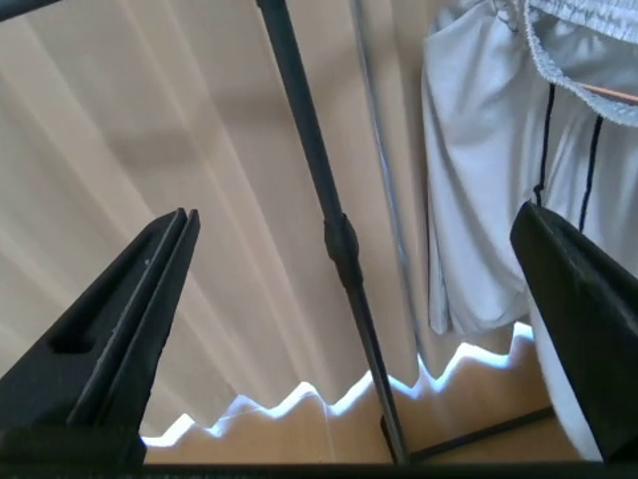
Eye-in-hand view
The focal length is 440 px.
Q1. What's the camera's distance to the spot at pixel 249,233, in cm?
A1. 67 centimetres

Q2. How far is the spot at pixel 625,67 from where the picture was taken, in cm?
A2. 29 centimetres

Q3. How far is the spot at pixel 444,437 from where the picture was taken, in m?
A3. 1.00 metres

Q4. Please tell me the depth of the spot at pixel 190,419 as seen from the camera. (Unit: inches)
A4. 42 inches

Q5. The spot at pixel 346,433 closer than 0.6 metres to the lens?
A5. No

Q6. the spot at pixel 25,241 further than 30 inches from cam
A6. No

